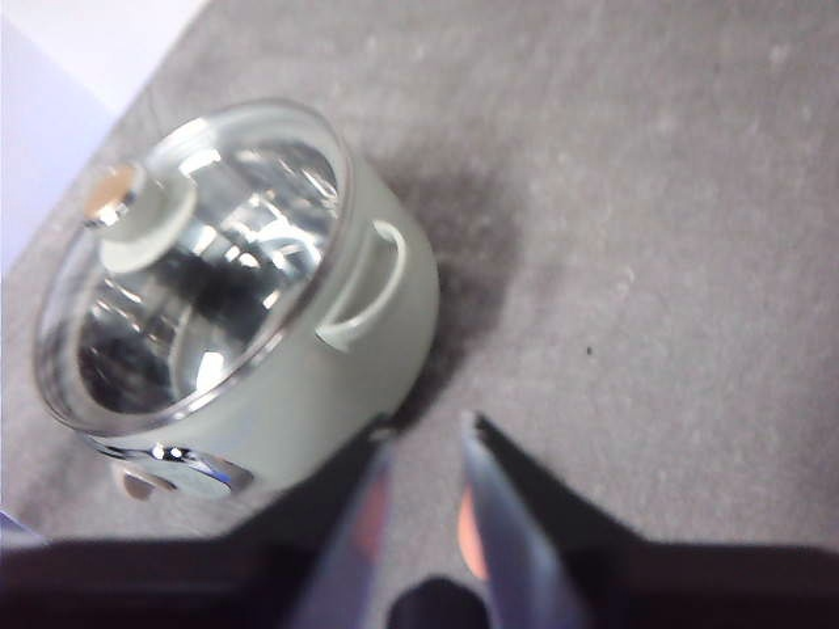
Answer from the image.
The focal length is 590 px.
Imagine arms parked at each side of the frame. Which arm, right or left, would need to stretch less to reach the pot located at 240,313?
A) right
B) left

B

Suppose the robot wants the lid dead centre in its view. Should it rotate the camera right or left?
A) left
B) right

A

